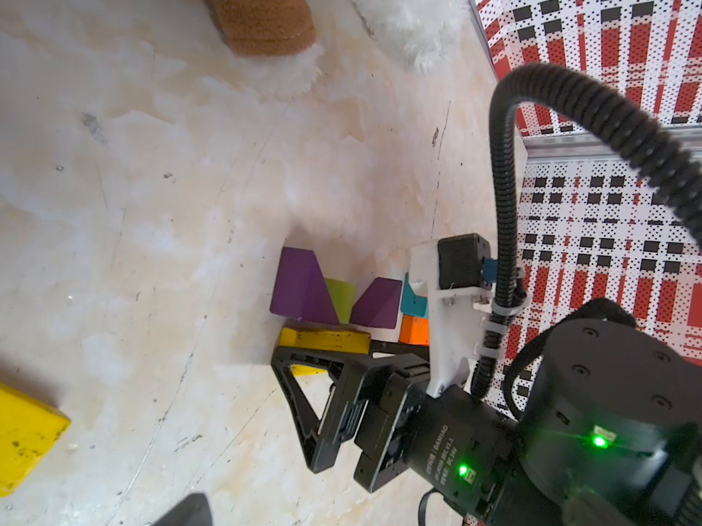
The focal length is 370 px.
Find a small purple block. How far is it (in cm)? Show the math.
Position in the image: (301, 301)
Endpoints: (304, 320), (313, 252)
Size in pixels = sqrt((313 - 304)^2 + (320 - 252)^2) = 69 px
Physical size: about 4.0 cm
Depth = focal length * physical size / size in pixels = 370 * 4.0 / 69 = 21.4 cm
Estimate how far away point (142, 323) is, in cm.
17.6
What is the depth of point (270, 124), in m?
0.218
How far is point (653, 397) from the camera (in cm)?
14.2
